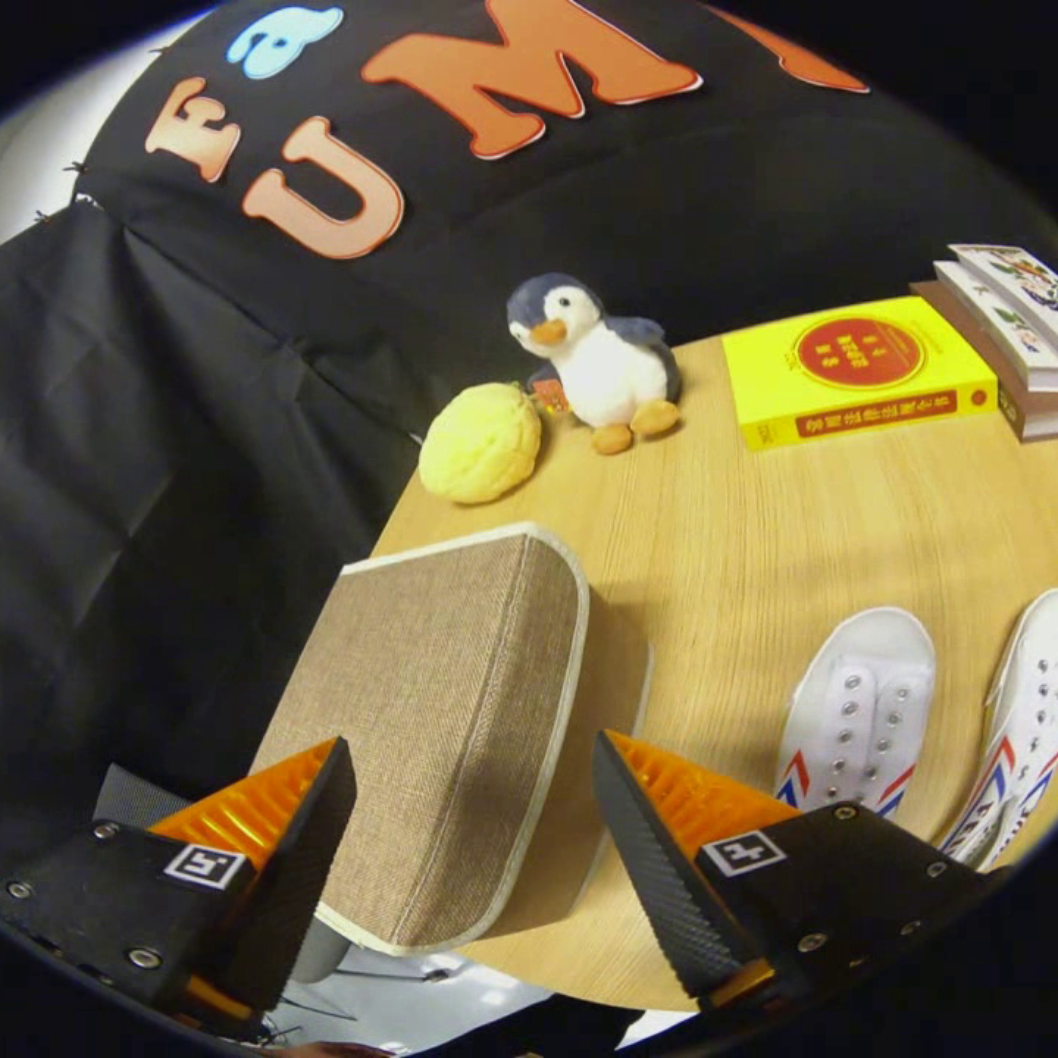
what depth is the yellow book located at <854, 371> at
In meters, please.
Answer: Roughly 0.296 m.
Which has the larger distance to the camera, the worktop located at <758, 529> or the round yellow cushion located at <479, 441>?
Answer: The round yellow cushion.
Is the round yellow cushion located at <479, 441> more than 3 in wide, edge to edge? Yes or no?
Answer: Yes.
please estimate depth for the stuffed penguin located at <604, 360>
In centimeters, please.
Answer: Roughly 45.1 cm.
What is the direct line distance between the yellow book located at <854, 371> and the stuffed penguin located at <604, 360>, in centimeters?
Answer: Roughly 25.9 cm.
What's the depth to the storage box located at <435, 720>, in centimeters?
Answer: Roughly 21.4 cm.
